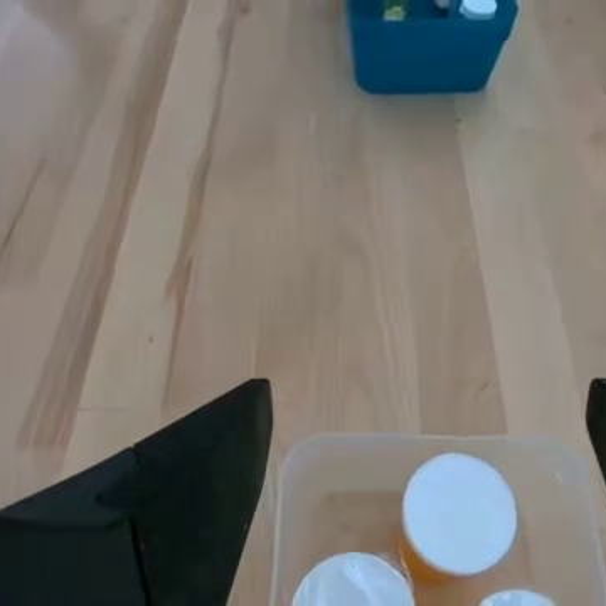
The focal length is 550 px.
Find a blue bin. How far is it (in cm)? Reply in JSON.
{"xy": [428, 53], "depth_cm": 40.8}
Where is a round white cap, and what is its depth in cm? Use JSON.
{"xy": [458, 497], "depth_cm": 21.2}
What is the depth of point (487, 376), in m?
0.314
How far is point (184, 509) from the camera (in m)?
0.069
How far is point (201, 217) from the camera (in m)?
0.364
